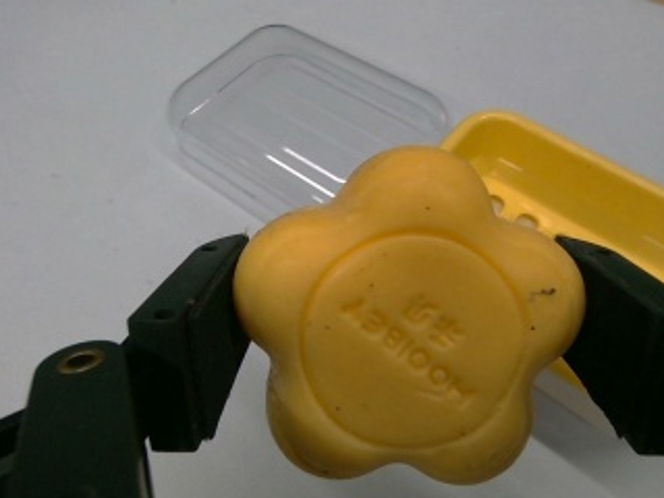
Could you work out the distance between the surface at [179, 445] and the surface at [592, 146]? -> Approximately 24.5 centimetres.
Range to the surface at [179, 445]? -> Roughly 7.2 centimetres from the viewpoint.
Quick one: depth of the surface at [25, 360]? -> Roughly 18.9 centimetres from the viewpoint.
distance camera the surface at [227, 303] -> Around 8.3 centimetres.
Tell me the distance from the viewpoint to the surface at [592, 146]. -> Approximately 23.3 centimetres.
